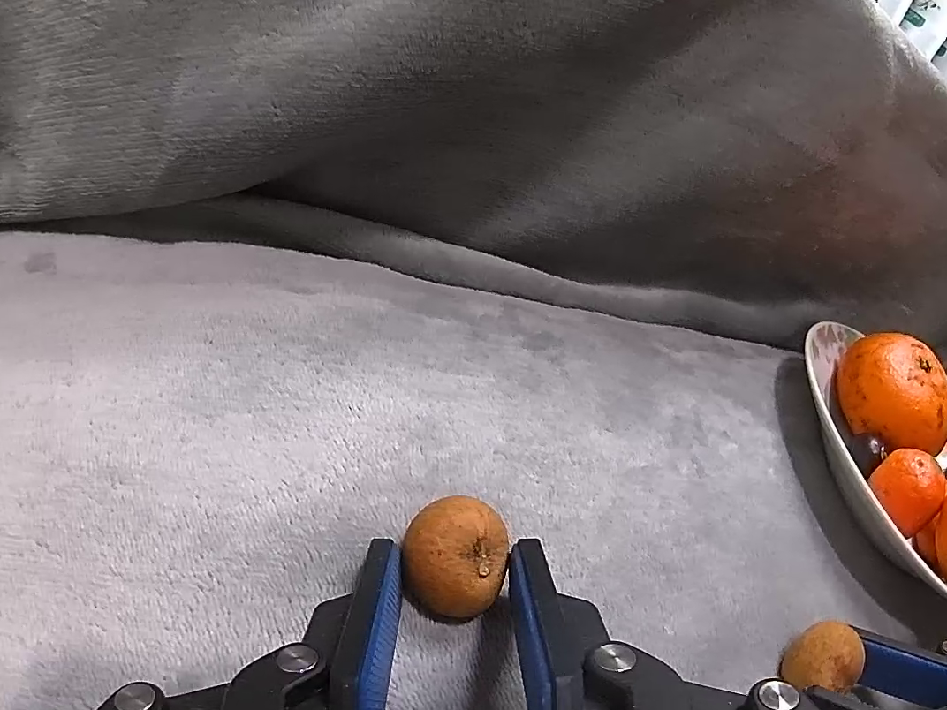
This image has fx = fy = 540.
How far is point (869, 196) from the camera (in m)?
0.195
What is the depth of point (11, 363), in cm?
12.0
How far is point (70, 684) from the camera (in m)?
0.081
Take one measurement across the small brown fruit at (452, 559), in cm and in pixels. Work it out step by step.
Actual size ≈ 2.9 cm
Endpoints: (442, 620), (464, 496)
Size in the image = sqrt((464 - 442)^2 + (620 - 496)^2) = 126 px
